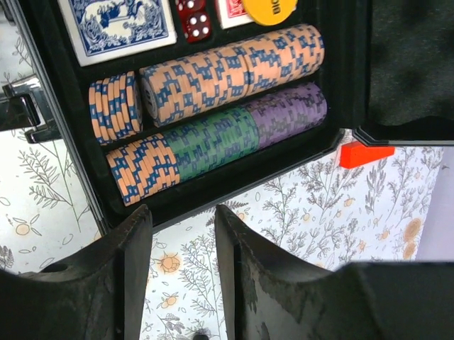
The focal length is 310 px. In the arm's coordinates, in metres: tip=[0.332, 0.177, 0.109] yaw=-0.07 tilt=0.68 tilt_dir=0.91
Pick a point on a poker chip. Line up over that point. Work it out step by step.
Poker chip: at (199, 81)
Where the gripper would land: (146, 174)
Offset right in the picture ≈ 0.037 m
Offset up in the picture ≈ 0.058 m
Picture right, in the arm's axes = (cos(yaw), sin(yaw)) = (cos(-0.07), sin(-0.07)) = (0.998, -0.070)
Picture up, in the arm's axes = (-sin(yaw), cos(yaw)) = (0.070, 0.998)
Move = offset right · picture right + offset up · picture up = 0.037 · (0.998, -0.070) + 0.058 · (0.070, 0.998) = (0.041, 0.055) m
Goal = tip + move = (0.332, 0.177) + (0.041, 0.055) = (0.373, 0.232) m
Distance to move = √(0.041² + 0.055²) = 0.069 m
Lined up to begin with (within 0.02 m)? 0.069 ≥ 0.02, so no
